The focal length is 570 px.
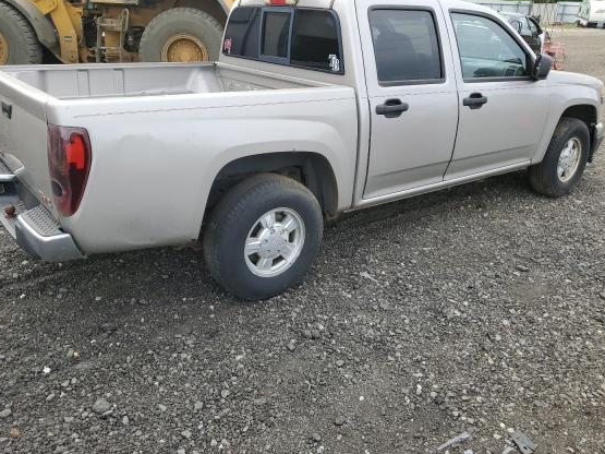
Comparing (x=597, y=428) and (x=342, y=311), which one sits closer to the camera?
(x=597, y=428)

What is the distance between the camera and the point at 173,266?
408 cm

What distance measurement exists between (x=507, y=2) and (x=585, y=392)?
45.6 meters

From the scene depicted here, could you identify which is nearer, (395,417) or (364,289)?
(395,417)

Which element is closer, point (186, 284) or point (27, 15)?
point (186, 284)

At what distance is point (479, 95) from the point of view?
449 centimetres

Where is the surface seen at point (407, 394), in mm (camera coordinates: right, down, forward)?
(542, 868, 2964)

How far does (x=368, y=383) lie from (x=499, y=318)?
113cm

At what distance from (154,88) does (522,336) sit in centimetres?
356

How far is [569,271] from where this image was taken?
431 centimetres

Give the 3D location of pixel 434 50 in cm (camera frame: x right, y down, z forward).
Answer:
(98, -131, 428)

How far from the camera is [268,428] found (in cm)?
271

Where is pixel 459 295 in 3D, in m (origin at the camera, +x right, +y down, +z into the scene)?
(1.07, 0.47, 3.91)

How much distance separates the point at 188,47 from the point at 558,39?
25260 mm

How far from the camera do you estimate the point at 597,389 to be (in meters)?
3.08

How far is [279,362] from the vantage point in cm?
316

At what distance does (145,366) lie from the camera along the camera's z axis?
10.1ft

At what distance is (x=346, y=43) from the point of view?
12.4ft

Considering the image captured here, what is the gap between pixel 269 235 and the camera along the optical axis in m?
3.58

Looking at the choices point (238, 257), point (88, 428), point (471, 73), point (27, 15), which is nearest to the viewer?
point (88, 428)

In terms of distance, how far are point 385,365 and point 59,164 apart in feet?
6.60

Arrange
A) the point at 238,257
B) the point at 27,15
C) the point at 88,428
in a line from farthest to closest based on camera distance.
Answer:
1. the point at 27,15
2. the point at 238,257
3. the point at 88,428

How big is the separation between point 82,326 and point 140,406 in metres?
0.82
